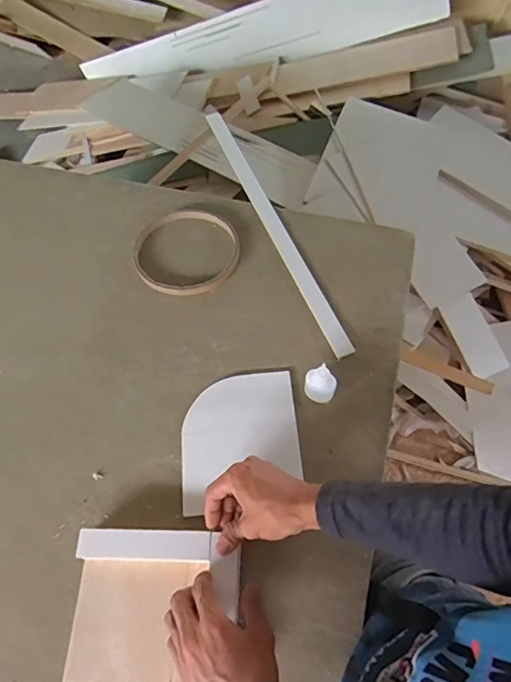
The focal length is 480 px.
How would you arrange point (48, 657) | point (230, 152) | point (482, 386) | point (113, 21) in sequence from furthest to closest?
1. point (113, 21)
2. point (482, 386)
3. point (230, 152)
4. point (48, 657)

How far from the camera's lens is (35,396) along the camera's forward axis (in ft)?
2.146

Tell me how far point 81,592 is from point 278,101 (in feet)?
4.845

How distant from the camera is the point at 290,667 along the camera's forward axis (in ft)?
1.657

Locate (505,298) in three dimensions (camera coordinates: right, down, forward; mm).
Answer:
(697, -119, 1342)

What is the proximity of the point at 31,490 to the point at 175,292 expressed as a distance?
1.080 feet

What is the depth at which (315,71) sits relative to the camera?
178.9cm

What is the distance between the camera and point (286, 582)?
0.545 metres

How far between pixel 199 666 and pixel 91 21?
2235mm

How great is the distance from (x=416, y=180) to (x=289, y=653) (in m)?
1.134

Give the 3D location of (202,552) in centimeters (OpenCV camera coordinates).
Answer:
(-6.0, 23.6, 53.8)

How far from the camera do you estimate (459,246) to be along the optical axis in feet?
4.103

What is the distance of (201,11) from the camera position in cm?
174.7

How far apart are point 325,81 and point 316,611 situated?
180.1 cm

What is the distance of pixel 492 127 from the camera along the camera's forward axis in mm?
1516

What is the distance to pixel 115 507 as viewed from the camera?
0.587 m

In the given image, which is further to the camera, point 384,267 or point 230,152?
point 230,152

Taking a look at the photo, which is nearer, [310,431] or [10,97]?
[310,431]

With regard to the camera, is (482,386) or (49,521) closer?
(49,521)

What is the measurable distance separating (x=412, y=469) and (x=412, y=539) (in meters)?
0.980

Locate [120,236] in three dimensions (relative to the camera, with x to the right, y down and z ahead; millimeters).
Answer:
(-218, -168, 779)

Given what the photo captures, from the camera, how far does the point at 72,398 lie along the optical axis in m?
0.654

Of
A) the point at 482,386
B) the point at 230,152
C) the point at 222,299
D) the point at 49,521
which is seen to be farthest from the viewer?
the point at 482,386
